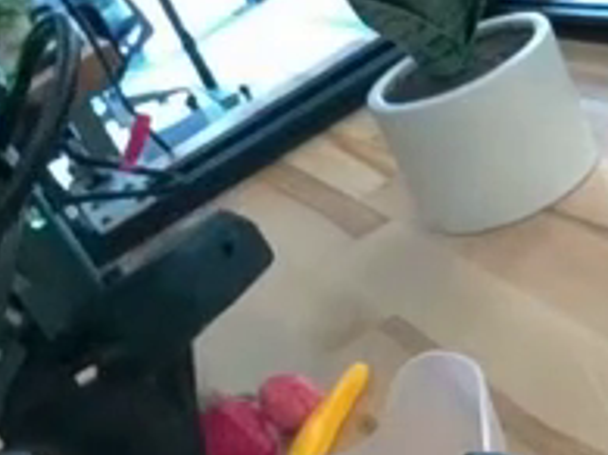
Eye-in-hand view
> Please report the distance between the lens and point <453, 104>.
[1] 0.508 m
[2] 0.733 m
1
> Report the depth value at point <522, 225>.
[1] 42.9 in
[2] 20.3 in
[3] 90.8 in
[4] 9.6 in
2
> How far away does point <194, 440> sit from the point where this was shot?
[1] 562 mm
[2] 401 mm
2
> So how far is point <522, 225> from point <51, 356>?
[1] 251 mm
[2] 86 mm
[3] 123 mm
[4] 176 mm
1
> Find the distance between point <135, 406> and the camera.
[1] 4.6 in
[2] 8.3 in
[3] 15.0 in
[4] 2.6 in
3
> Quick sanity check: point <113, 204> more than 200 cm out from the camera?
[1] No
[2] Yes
1
